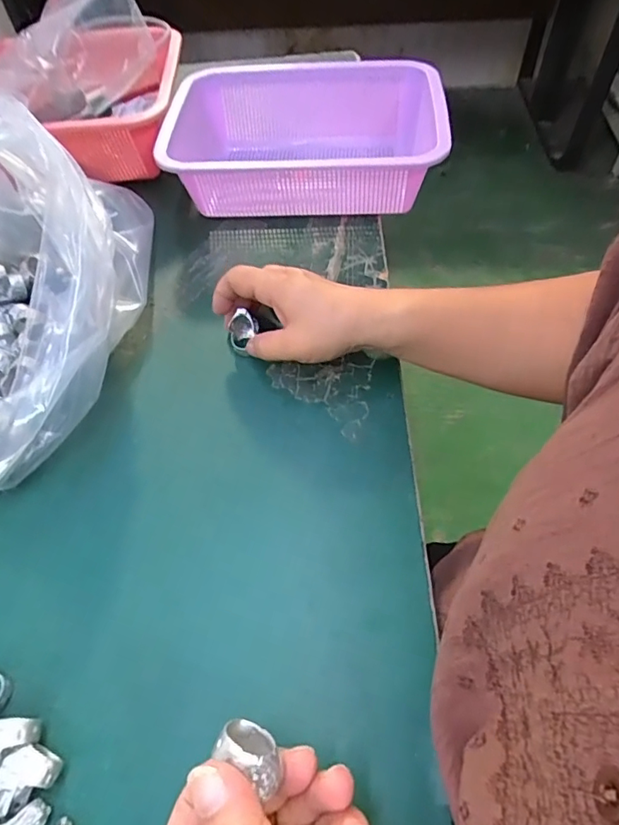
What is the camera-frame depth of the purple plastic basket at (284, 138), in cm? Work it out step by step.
Edge pixels: (154, 145), (450, 140)
Physical span parallel to the image plane ≈ 29.7 cm
Span in pixels = √((450 - 154)² + (145 - 140)²) = 296 px
Focal length ≈ 500 px
Depth = focal length · physical span / span in pixels = 500 · 29.7 / 296 = 50.2 cm
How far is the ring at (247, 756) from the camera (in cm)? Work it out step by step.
Edge pixels: (222, 729), (282, 782)
Physical span parallel to the image plane ≈ 3.2 cm
Span in pixels = √((282 - 222)² + (782 - 729)²) = 80 px
Depth = focal length · physical span / span in pixels = 500 · 3.2 / 80 = 20.0 cm
